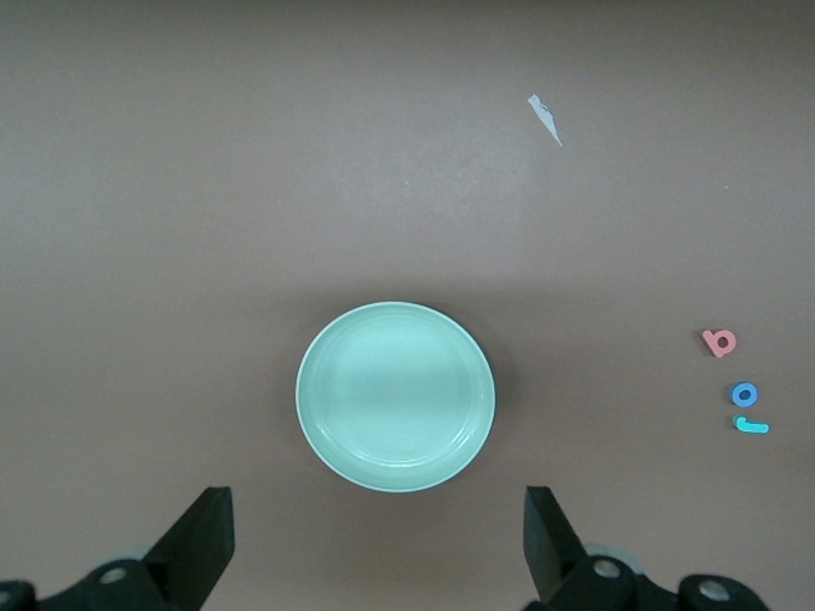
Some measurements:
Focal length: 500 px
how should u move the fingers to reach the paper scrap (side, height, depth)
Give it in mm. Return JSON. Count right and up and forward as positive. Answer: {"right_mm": 130, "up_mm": 227, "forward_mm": 319}
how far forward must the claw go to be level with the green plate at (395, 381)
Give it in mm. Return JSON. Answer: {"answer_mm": 346}
